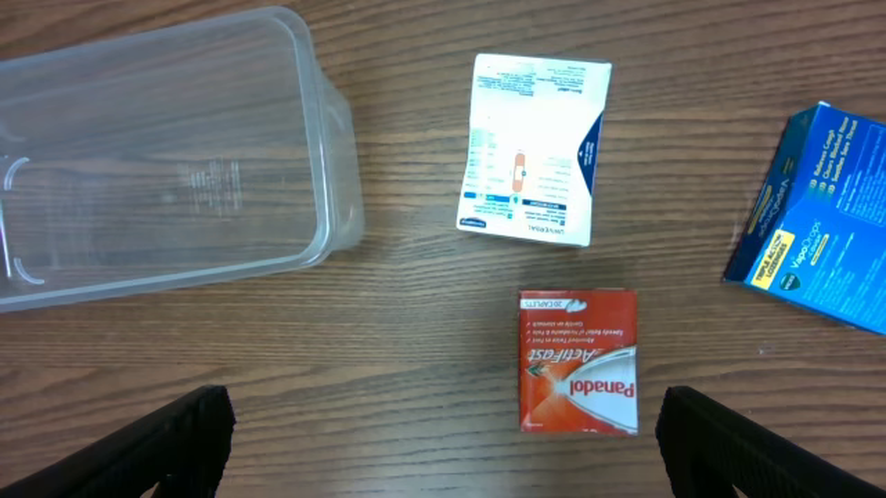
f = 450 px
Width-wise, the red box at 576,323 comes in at 2.6 inches.
